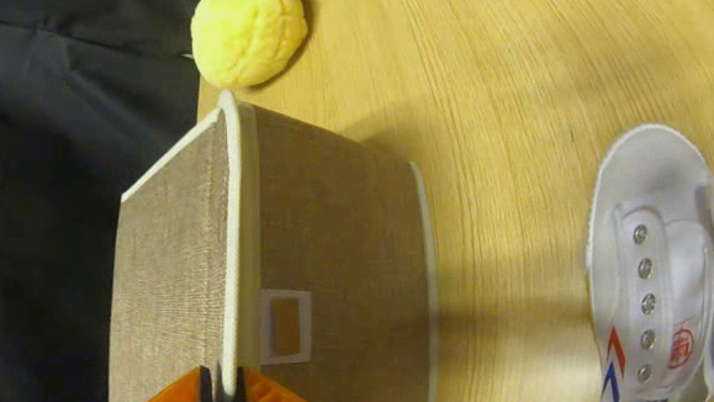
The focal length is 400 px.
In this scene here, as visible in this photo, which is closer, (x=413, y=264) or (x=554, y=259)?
(x=554, y=259)

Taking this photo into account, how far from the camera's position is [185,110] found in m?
0.93

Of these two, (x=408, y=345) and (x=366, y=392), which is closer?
(x=366, y=392)

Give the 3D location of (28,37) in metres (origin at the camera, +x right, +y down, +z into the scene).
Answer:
(-0.741, -0.478, 0.661)

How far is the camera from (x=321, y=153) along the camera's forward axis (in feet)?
0.75

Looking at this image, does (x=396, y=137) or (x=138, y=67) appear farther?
(x=138, y=67)

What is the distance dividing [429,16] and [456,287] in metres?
0.26

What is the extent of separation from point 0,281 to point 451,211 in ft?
3.00

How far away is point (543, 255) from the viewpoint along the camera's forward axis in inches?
9.79

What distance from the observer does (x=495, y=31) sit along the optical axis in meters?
0.29

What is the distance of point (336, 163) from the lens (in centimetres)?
23.7

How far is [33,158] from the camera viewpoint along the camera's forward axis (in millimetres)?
708

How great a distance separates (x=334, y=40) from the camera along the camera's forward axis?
1.385 feet

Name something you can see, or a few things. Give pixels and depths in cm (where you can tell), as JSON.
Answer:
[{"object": "storage box lid", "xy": [236, 238]}, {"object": "shoe", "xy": [651, 300]}, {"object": "bun-shaped toy", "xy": [247, 26], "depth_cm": 38.6}]

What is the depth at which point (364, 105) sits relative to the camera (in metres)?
0.38

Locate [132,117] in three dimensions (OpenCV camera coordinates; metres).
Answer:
(-0.527, -0.239, 0.849)

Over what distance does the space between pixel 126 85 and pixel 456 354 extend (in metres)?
0.95

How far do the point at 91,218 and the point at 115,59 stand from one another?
18.17 inches
